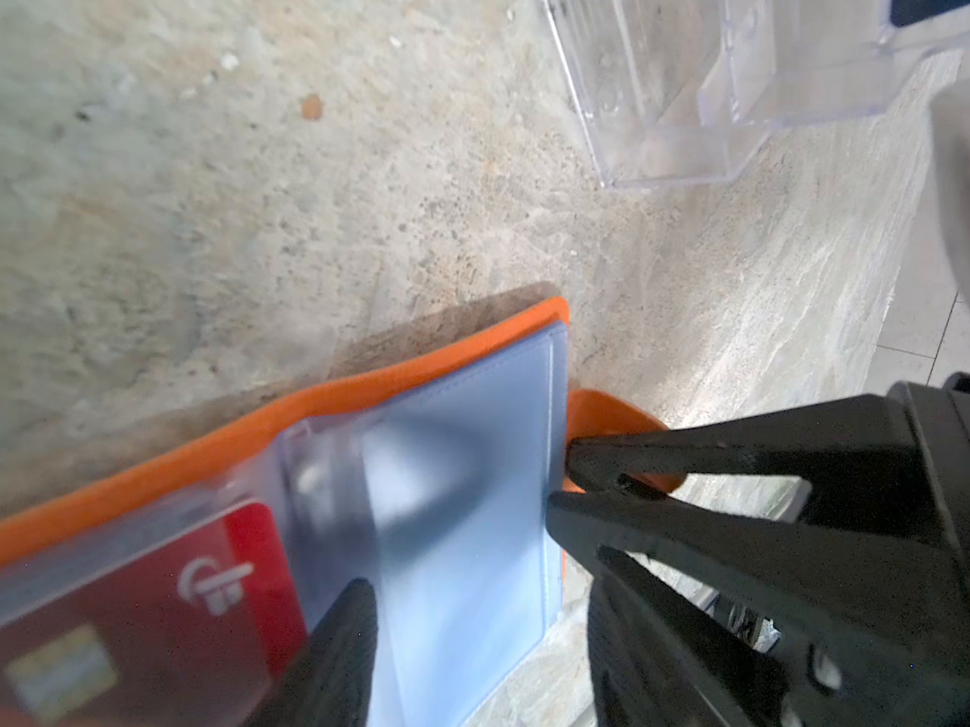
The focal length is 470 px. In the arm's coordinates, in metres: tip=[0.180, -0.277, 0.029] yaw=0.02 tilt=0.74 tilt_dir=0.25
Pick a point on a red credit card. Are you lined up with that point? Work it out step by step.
Red credit card: pixel (172, 640)
Where the gripper would land, going straight down: (421, 552)
Offset right in the picture ≈ -0.047 m
Offset up in the picture ≈ 0.017 m (as if seen from straight overhead; perspective puts the point's pixel below the landing spot)
Picture right, in the arm's axes = (cos(yaw), sin(yaw)) = (cos(0.02), sin(0.02)) = (1.000, 0.020)
Picture up, in the arm's axes = (-sin(yaw), cos(yaw)) = (-0.020, 1.000)
Move = offset right × picture right + offset up × picture up = -0.047 × (1.000, 0.020) + 0.017 × (-0.020, 1.000) = (-0.047, 0.016) m
New position = tip + move = (0.180, -0.277) + (-0.047, 0.016) = (0.133, -0.261) m
Length of the move = √((-0.047)² + 0.016²) = 0.050 m
Lined up (within 0.02 m)? 0.050 ≥ 0.02, so no
